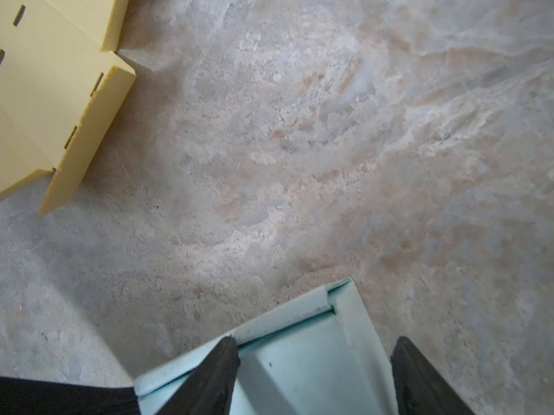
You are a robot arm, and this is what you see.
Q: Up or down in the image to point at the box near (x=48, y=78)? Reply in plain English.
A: To aim directly at the box near (x=48, y=78), the end effector must shift, in its own camera frame, up.
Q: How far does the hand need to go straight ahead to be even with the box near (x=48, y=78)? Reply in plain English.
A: The approach depth from the fingertips to the box near (x=48, y=78) is about 18.5 cm.
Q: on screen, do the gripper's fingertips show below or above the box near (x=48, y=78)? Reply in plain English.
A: The gripper's fingertips appear below the box near (x=48, y=78) in the image.
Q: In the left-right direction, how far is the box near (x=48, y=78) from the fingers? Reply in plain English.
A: The TCP must translate sideways to align with the box near (x=48, y=78), by 22.5 cm left.
